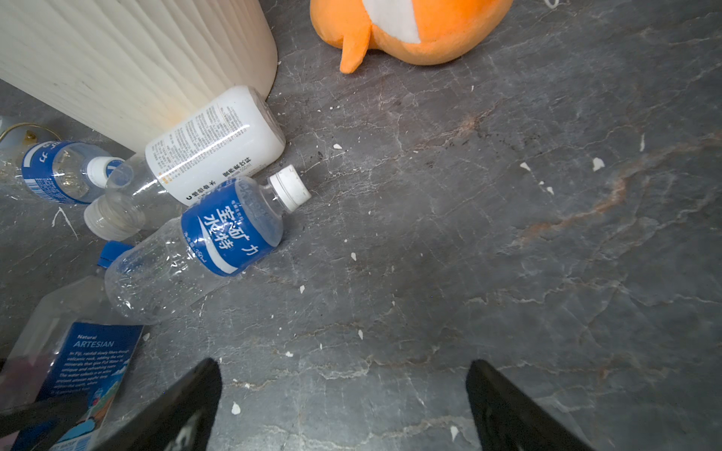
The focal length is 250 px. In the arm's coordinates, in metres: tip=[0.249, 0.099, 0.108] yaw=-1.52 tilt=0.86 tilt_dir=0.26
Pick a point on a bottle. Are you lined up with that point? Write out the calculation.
Bottle: pixel (229, 141)
Where the gripper would land if lowered vertically: (374, 350)
Error right in the picture ≈ -0.104 m
Error up in the picture ≈ 0.148 m
Picture right, in the arm's axes = (cos(yaw), sin(yaw)) = (cos(-1.52), sin(-1.52)) = (0.051, -0.999)
Picture up, in the arm's axes = (-sin(yaw), cos(yaw)) = (0.999, 0.051)
Move = error right × picture right + error up × picture up = -0.104 × (0.051, -0.999) + 0.148 × (0.999, 0.051) = (0.143, 0.111) m
Target = tip + move = (0.249, 0.099) + (0.143, 0.111) = (0.392, 0.210) m
Distance to move = √(0.143² + 0.111²) = 0.181 m
Lined up (within 0.02 m)? 0.181 ≥ 0.02, so no
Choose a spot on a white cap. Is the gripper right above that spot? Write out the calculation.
White cap: pixel (291, 191)
Where the gripper would land if lowered vertically: (374, 350)
Error right in the picture ≈ -0.056 m
Error up in the picture ≈ 0.109 m
Picture right, in the arm's axes = (cos(yaw), sin(yaw)) = (cos(-1.52), sin(-1.52)) = (0.051, -0.999)
Picture up, in the arm's axes = (-sin(yaw), cos(yaw)) = (0.999, 0.051)
Move = error right × picture right + error up × picture up = -0.056 × (0.051, -0.999) + 0.109 × (0.999, 0.051) = (0.106, 0.062) m
Target = tip + move = (0.249, 0.099) + (0.106, 0.062) = (0.355, 0.161) m
Distance to move = √(0.106² + 0.062²) = 0.123 m
Lined up (within 0.02 m)? 0.123 ≥ 0.02, so no
